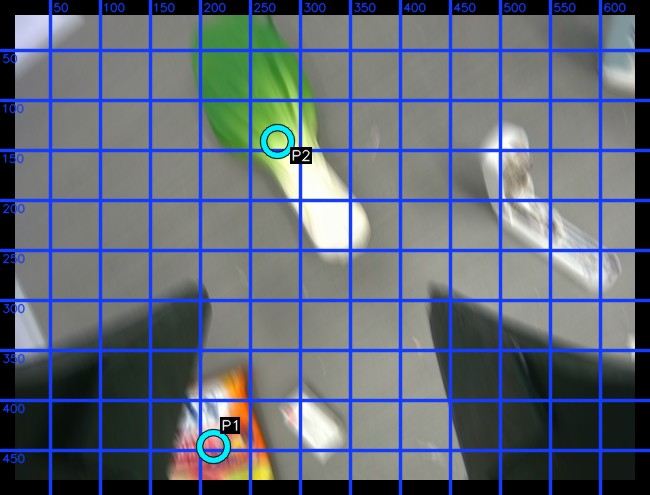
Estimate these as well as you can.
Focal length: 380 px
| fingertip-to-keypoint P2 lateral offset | Left 3.6 centimeters. |
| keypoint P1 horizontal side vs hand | Left. |
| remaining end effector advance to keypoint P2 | 19.6 centimeters. |
